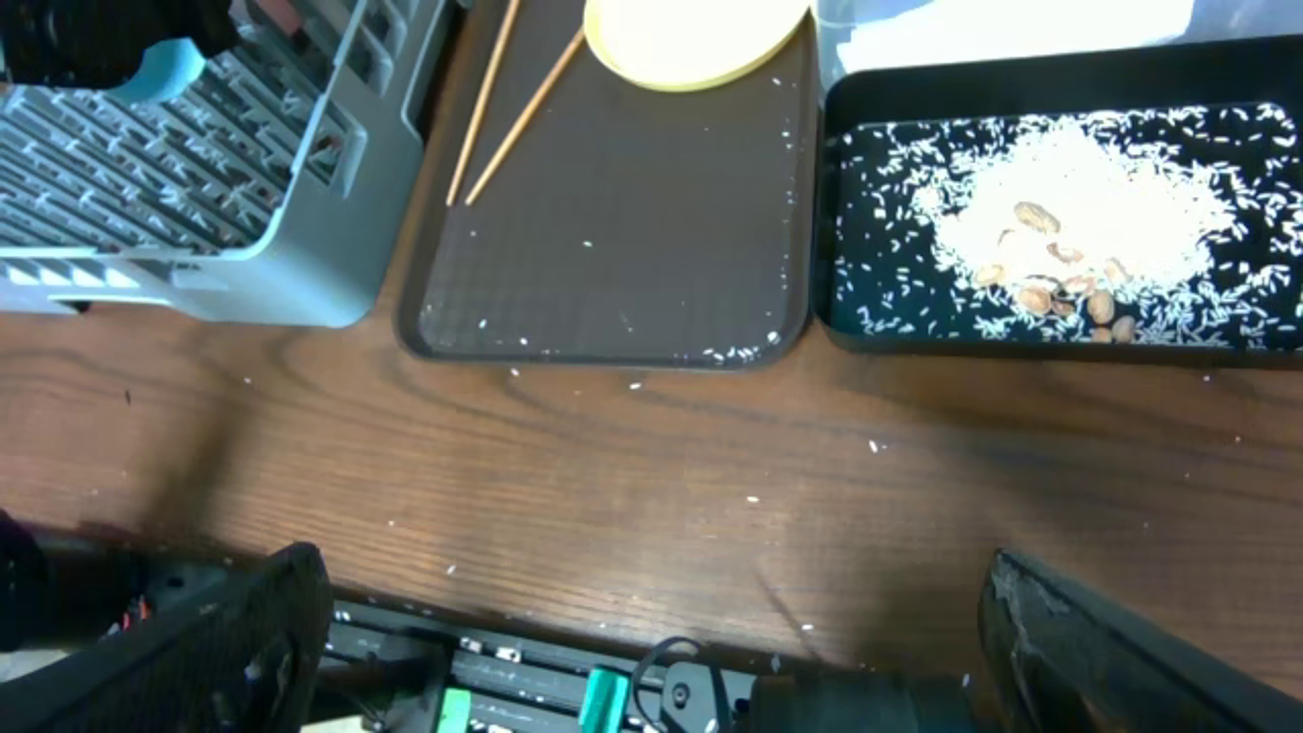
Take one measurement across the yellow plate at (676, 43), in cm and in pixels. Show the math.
Actual size ≈ 15.3 cm
Edge pixels: (589, 45), (782, 45)
Apparent size = 782 − 589 = 193 px
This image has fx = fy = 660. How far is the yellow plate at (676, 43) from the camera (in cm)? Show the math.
Depth = focal length × actual size / apparent size = 660 × 15.3 / 193 = 52.3 cm
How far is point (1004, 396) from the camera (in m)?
0.359
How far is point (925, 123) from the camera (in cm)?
43.2
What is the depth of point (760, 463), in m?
0.385
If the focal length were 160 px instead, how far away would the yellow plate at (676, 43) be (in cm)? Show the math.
Depth = focal length × actual size / apparent size = 160 × 15.3 / 193 = 12.7 cm
